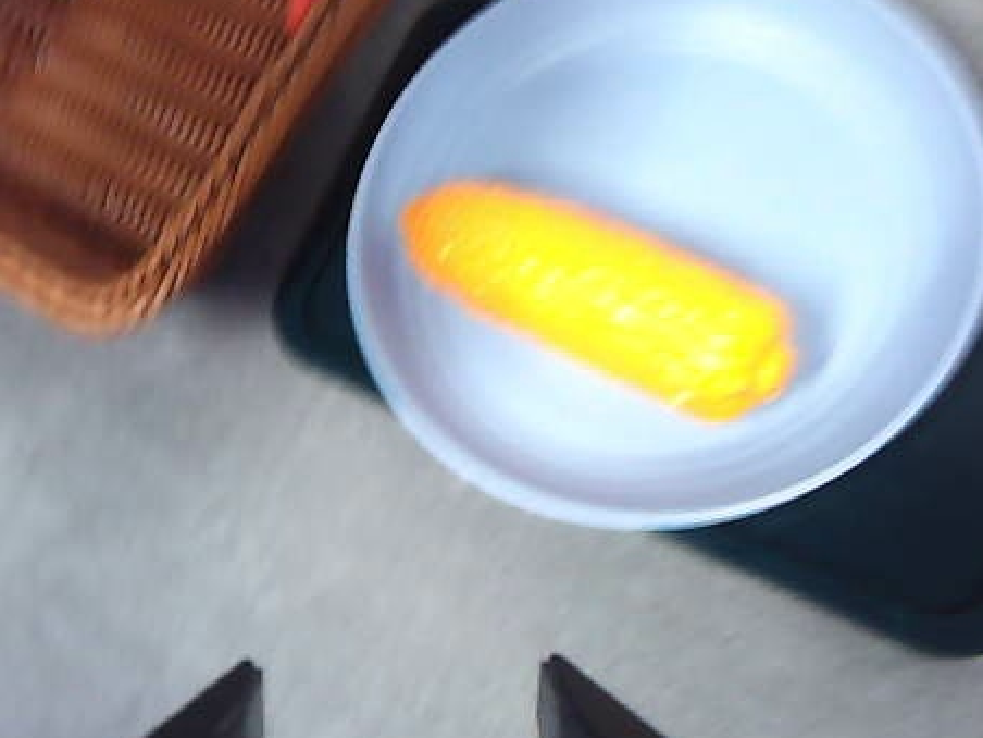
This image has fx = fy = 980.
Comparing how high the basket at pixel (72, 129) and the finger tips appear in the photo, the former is higher.
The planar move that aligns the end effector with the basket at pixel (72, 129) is 13.7 cm to the left and 4.9 cm up.
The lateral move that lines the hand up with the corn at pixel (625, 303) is 7.0 cm to the right.
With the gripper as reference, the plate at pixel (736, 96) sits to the right.
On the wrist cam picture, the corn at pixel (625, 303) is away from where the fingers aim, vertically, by 0.6 cm up.
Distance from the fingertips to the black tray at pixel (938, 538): 23.6 cm.
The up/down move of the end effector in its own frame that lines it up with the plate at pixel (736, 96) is 6.4 cm up.
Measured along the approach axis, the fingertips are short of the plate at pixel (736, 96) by 25.7 cm.
